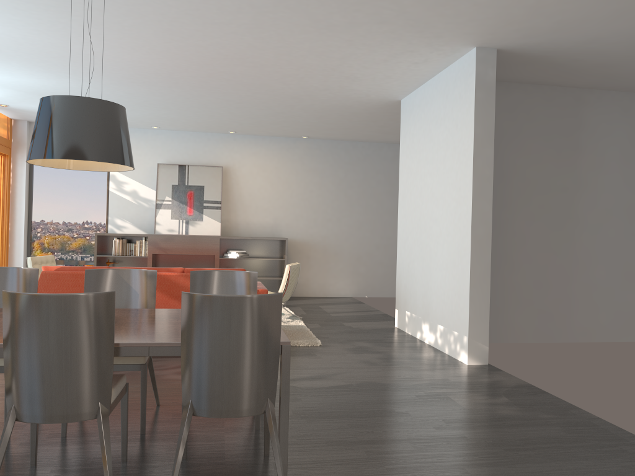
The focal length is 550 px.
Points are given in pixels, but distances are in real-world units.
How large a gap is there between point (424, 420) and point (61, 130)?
2.89m

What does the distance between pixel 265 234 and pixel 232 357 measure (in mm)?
8330

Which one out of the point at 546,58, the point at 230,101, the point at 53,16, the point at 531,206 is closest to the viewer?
the point at 53,16

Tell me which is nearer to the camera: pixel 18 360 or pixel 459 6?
pixel 18 360

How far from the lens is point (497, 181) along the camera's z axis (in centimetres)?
661

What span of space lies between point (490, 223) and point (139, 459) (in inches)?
153

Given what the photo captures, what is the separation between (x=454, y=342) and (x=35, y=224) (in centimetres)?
803

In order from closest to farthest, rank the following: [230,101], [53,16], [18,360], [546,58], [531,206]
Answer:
[18,360] < [53,16] < [546,58] < [531,206] < [230,101]

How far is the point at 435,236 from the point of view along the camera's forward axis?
6326 millimetres

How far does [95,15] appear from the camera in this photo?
4898 millimetres

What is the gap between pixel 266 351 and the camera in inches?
102

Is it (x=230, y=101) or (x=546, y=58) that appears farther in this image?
(x=230, y=101)

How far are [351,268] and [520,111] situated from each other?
5.26 m

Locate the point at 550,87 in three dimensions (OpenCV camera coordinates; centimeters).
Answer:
(285, -178, 673)

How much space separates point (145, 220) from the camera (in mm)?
10384

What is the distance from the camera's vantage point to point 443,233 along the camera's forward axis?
609 centimetres

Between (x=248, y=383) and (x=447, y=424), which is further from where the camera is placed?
(x=447, y=424)

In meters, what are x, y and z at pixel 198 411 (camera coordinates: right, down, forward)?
(-0.55, 0.83, 2.56)

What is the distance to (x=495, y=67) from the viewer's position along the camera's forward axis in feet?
17.9

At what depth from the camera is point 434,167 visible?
6.40 m

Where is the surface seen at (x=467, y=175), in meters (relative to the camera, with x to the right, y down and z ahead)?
(1.51, -0.59, 5.55)

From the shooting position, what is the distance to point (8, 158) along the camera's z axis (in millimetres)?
9685

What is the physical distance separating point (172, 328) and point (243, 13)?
2993mm
